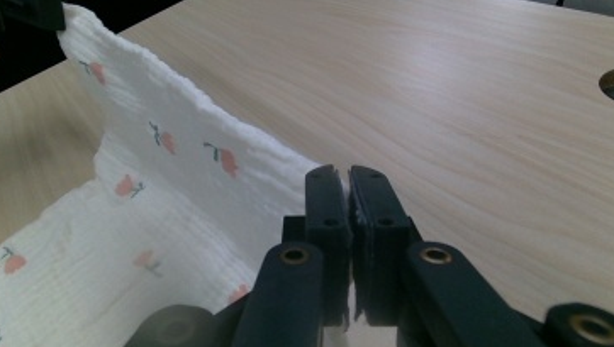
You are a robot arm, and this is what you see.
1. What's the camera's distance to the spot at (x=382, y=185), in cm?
Somewhere near 9.5cm.
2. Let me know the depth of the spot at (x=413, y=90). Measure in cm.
It's roughly 30.4cm from the lens.
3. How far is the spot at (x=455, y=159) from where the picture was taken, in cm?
24.6cm from the camera.
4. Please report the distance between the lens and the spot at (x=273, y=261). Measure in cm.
Roughly 6.8cm.
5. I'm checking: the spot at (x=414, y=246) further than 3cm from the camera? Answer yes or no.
Yes.
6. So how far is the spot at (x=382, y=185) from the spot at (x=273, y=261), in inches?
~1.6in
